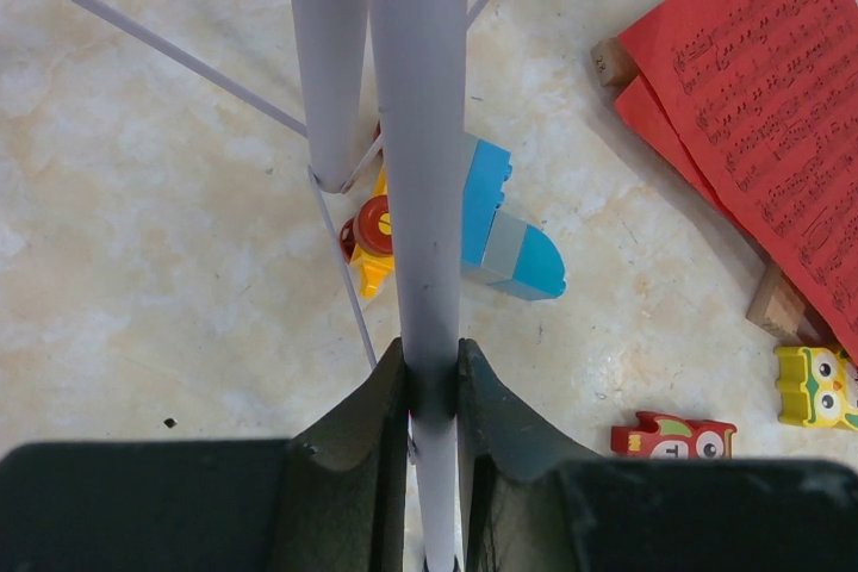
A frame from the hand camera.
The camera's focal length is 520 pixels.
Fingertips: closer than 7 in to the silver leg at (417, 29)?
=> yes
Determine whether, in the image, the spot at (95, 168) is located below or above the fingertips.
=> above
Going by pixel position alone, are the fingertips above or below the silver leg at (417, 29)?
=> below
